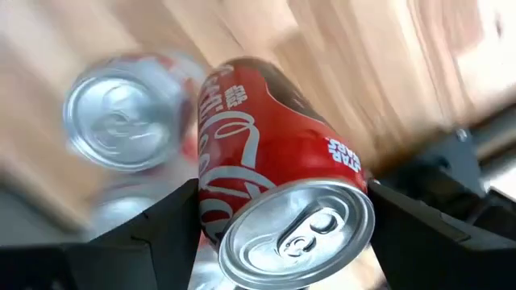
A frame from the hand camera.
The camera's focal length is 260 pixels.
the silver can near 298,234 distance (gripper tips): 0.9 inches
